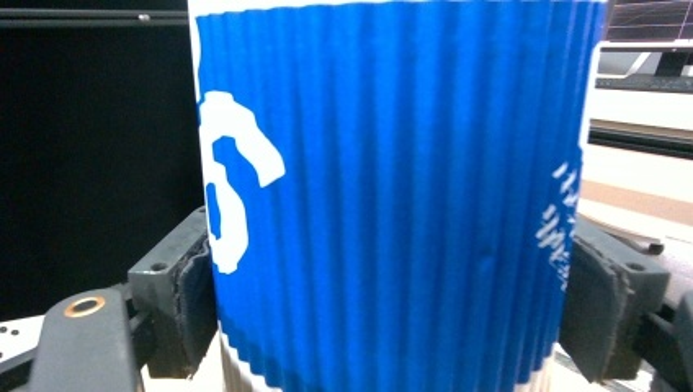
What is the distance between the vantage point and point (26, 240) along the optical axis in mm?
941

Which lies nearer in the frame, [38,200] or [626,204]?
[38,200]

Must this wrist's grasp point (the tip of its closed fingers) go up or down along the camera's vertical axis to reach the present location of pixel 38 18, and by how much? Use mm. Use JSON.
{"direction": "up", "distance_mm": 438}

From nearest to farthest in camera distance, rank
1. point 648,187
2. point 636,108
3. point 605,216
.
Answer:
1. point 636,108
2. point 648,187
3. point 605,216

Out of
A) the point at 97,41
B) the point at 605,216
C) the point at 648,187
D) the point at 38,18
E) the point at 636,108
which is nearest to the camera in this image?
the point at 38,18

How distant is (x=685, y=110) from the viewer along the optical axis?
3.308 feet

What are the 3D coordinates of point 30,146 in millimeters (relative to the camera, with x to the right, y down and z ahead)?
(-806, -127, 901)

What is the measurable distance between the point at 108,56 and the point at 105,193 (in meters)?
0.39

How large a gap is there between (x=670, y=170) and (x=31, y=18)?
182.5 cm

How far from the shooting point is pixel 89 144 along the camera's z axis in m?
0.99

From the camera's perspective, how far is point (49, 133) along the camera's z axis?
924mm

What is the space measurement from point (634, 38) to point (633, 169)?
0.59 m

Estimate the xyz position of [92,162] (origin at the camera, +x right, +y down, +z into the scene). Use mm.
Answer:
(-724, -95, 1007)

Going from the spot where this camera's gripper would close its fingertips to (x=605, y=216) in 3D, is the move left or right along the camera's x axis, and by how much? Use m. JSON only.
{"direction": "right", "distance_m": 0.917}

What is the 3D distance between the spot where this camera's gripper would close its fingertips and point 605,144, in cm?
106.0

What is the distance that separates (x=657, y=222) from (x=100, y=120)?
175.3 centimetres

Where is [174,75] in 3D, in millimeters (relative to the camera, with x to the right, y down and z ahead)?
(-544, -380, 1119)

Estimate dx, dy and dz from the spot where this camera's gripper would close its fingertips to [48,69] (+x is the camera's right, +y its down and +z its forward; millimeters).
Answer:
(-761, -327, 780)

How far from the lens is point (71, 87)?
0.93 meters

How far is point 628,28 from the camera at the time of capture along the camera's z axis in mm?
1380

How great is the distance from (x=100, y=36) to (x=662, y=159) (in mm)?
1703

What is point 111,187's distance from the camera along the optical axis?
3.471 feet

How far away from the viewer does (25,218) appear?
0.93 m

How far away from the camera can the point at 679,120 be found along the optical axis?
1.00 m

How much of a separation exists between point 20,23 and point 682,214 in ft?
6.25

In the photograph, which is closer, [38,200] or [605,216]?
[38,200]
